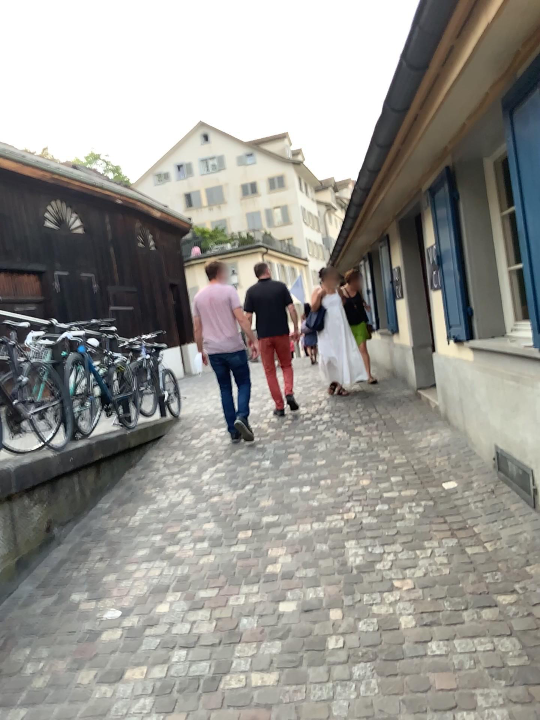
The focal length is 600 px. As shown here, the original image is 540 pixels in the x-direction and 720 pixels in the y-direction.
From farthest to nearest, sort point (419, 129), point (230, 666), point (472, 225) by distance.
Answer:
point (472, 225) → point (419, 129) → point (230, 666)

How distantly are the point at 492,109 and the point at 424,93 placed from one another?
0.46 m

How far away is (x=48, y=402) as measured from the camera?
4289 mm

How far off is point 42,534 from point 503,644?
2896 mm

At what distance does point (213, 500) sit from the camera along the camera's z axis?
4449 mm

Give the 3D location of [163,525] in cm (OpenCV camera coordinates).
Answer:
(-74, 115, 410)

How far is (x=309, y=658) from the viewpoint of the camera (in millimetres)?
2426

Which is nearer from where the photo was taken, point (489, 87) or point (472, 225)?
point (489, 87)

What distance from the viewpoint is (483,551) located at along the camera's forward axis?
121 inches

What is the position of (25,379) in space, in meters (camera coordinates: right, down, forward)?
(-1.61, 0.14, 3.93)

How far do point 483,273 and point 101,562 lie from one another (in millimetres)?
3154

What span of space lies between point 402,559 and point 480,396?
140cm

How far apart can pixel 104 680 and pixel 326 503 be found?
6.39 feet

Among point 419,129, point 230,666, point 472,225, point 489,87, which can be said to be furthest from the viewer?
point 472,225

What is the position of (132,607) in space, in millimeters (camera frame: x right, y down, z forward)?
(-700, 1258, 3029)

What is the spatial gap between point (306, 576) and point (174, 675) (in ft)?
2.92

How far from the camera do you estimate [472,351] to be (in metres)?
4.11

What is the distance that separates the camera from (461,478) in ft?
13.5

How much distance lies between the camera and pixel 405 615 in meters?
2.62

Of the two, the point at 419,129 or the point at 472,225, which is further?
the point at 472,225

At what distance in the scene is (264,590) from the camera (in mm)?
3010

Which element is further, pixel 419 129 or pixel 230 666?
pixel 419 129

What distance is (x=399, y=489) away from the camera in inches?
162
